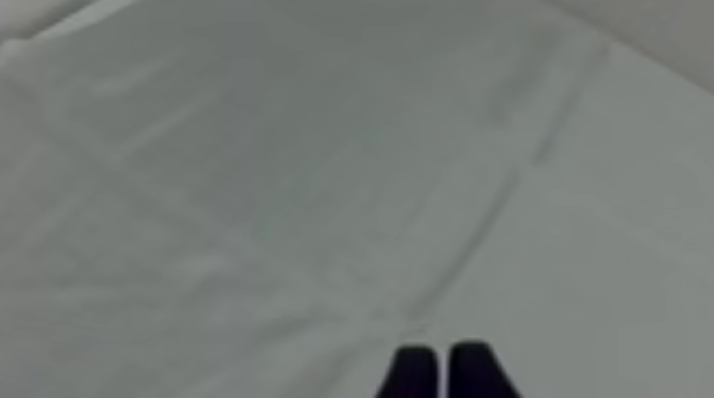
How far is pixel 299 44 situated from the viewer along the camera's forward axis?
548 mm

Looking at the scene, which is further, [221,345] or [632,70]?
[632,70]

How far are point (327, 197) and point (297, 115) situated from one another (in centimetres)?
7.1

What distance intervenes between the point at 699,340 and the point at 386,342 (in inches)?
7.06

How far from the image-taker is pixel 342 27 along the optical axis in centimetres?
57.7

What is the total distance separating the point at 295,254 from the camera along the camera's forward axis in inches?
16.04

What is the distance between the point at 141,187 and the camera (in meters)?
0.418

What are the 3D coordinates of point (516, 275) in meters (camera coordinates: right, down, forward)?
(0.082, 0.040, 0.430)

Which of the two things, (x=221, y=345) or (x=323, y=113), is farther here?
(x=323, y=113)

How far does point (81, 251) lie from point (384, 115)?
0.211m

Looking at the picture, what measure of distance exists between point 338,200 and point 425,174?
60 millimetres

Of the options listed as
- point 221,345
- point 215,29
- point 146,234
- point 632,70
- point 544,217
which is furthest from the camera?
point 632,70

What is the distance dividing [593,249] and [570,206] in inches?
1.38

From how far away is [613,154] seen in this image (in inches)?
21.13

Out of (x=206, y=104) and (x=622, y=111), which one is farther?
(x=622, y=111)

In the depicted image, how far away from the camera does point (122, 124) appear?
0.451 m

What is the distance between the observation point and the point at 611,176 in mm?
519

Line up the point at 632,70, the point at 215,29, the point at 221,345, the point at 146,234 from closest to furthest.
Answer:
the point at 221,345, the point at 146,234, the point at 215,29, the point at 632,70

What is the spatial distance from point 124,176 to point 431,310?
0.170 m

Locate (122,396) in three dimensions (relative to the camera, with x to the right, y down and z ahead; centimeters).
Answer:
(-9.5, 8.0, 32.3)

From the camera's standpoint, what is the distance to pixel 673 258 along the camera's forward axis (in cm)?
47.2

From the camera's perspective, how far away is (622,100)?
592mm

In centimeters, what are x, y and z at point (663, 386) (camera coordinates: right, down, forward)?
(15.2, 9.5, 39.4)
